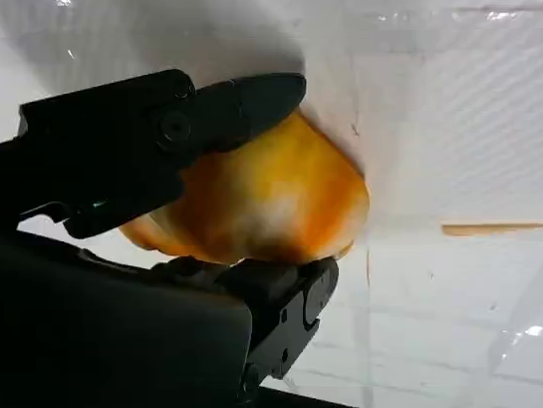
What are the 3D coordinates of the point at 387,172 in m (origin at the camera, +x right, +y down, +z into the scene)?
(0.045, -0.012, 0.153)

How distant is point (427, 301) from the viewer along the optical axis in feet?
0.706

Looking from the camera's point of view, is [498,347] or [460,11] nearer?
[460,11]

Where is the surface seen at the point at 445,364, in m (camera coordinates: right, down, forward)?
(0.122, 0.113, 0.272)

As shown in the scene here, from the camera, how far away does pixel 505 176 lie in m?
0.139

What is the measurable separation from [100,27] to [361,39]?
9.2 cm

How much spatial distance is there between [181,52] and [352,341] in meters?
0.232

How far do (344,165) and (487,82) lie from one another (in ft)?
0.166

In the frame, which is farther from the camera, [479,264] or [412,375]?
[412,375]

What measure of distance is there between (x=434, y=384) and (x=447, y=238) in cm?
19.1

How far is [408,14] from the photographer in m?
0.109

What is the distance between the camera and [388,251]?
0.625ft

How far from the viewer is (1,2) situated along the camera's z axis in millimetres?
143

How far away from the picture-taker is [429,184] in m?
0.152

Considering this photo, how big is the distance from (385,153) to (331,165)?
0.92 inches

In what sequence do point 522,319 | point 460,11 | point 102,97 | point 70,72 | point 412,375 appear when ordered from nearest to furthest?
point 102,97 → point 460,11 → point 70,72 → point 522,319 → point 412,375

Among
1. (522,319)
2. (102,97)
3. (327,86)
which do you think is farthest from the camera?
(522,319)

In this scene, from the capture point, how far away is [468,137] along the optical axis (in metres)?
0.132

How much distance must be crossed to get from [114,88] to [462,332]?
23.4 centimetres

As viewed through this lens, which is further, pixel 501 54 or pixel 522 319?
pixel 522 319

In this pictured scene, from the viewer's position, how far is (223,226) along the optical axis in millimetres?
116

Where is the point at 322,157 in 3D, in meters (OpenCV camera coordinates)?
(0.017, -0.016, 0.136)

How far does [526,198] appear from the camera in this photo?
5.67 inches
